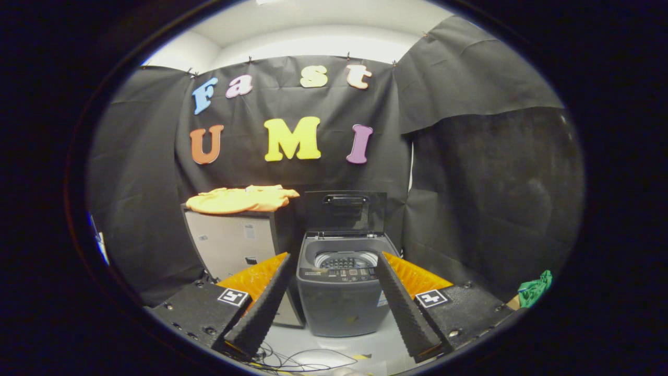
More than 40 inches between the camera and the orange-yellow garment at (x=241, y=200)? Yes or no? No.
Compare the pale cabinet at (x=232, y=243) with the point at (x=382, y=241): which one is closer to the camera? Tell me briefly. Looks like the pale cabinet at (x=232, y=243).
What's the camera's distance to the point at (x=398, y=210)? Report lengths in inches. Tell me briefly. Somewhere near 44.0 inches.
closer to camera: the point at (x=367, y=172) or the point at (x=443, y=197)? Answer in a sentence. The point at (x=443, y=197) is nearer the lens.
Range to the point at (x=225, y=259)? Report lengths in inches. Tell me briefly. About 17.1 inches.
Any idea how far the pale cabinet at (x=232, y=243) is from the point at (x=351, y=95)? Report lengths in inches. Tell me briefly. About 45.6 inches.
